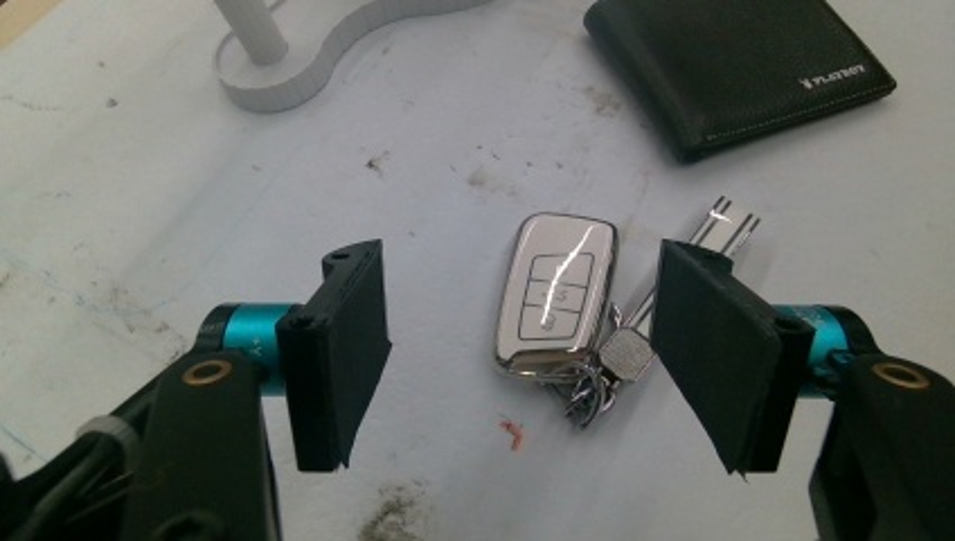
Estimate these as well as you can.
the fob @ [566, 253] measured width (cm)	3.6
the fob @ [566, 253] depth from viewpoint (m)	0.184
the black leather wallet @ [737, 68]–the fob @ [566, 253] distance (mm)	124
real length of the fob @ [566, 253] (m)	0.063
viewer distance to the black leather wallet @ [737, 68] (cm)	21.9
